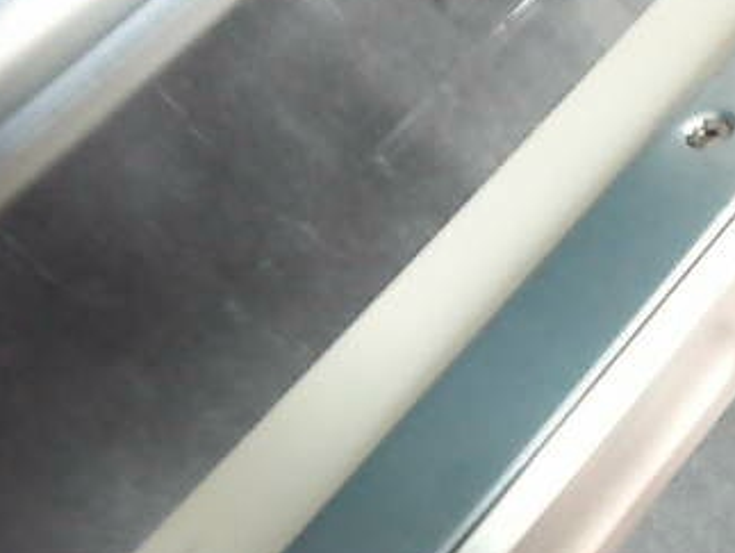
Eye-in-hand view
<question>How far do you reckon point x=724, y=14 is from point x=351, y=69, in cm? Roughly is fine.</question>
<answer>14 centimetres.</answer>
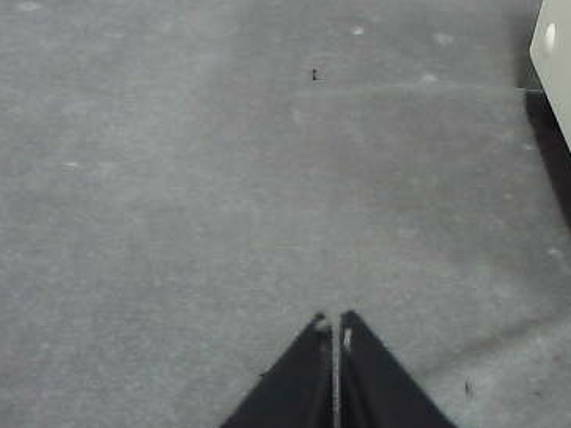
<question>How far do you reckon point x=230, y=128 is from point x=515, y=166, in cm? Roughly is fine.</question>
<answer>16 centimetres.</answer>
